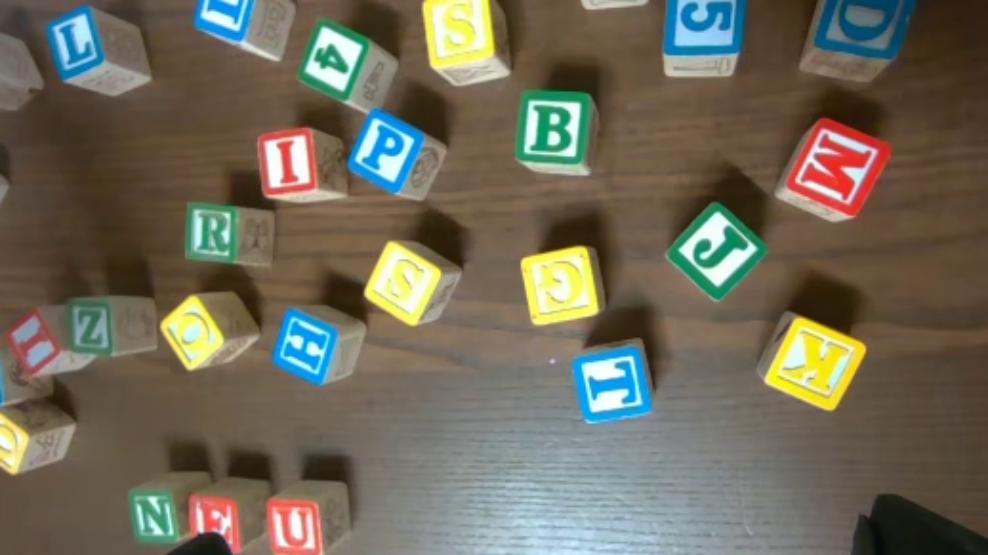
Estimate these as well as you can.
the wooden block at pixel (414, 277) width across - 3.7 cm
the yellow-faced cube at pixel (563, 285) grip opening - 3.2 cm
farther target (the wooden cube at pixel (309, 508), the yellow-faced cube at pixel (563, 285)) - the wooden cube
